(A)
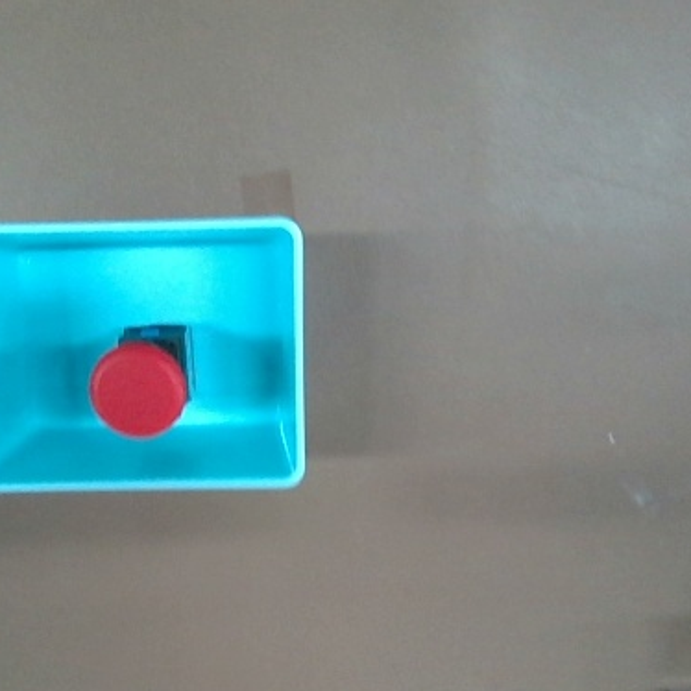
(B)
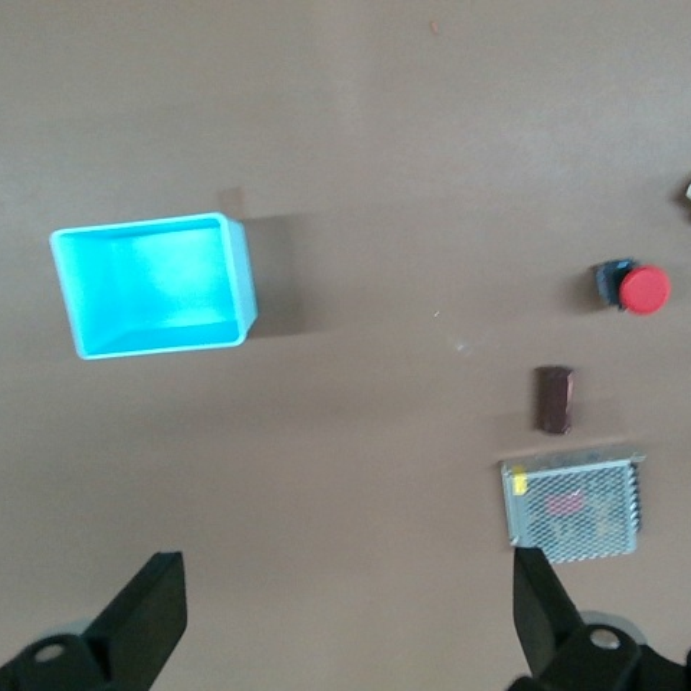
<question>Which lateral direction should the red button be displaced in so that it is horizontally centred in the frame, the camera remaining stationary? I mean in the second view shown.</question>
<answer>left</answer>
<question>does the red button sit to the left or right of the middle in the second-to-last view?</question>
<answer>left</answer>
